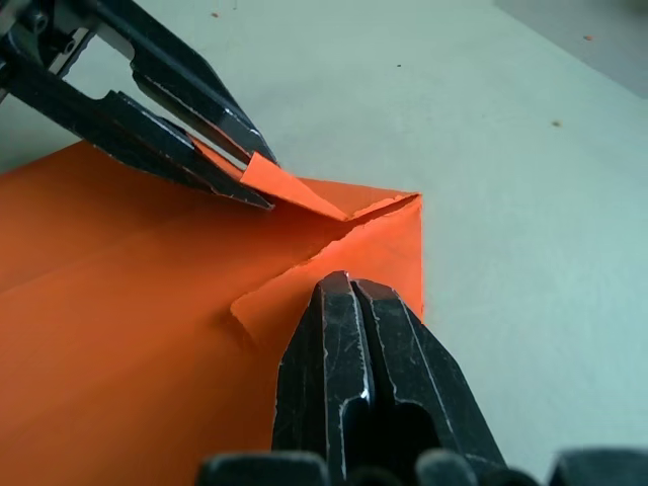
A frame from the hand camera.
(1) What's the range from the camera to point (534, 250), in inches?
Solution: 5.0
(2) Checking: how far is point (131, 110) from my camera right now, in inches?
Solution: 4.0
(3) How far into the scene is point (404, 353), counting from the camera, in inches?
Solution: 2.6
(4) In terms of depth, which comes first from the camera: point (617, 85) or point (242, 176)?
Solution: point (242, 176)
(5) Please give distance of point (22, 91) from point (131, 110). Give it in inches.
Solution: 1.0
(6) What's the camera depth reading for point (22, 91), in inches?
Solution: 3.9
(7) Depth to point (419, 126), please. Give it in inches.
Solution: 6.3
